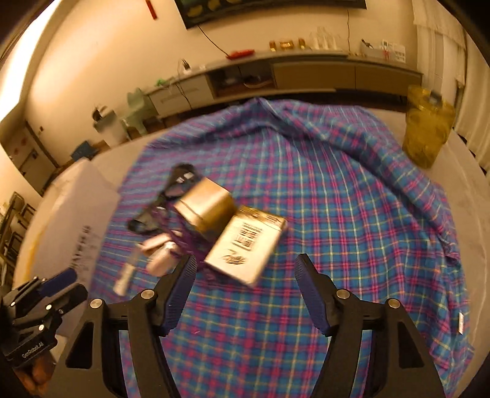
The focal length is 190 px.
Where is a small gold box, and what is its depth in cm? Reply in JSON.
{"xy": [208, 206], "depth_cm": 19.0}
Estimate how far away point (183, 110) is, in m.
1.410
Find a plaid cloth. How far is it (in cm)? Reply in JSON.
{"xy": [371, 221], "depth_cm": 16.7}
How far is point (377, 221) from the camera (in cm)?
16.3
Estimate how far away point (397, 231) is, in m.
0.142
